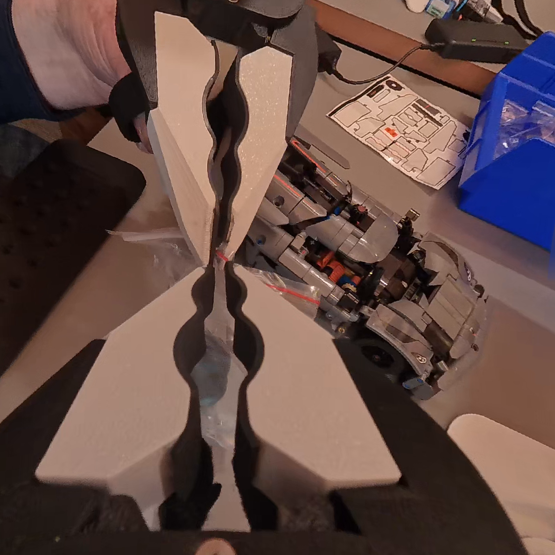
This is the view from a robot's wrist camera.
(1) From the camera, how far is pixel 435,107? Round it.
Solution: 0.56 m.
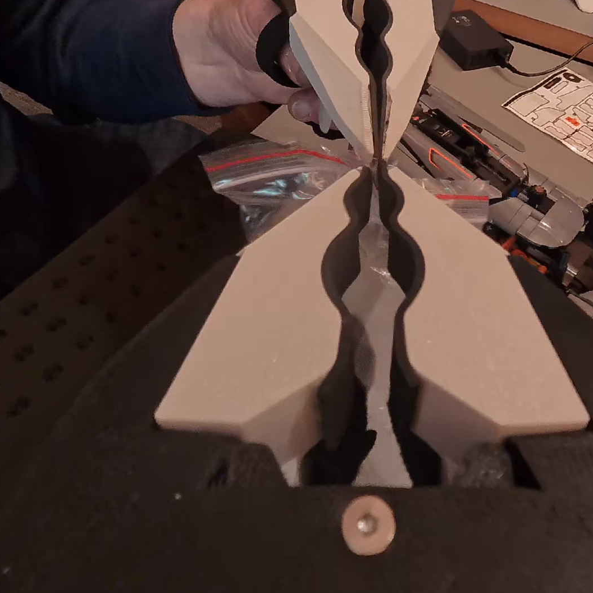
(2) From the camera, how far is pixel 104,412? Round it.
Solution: 0.07 m.
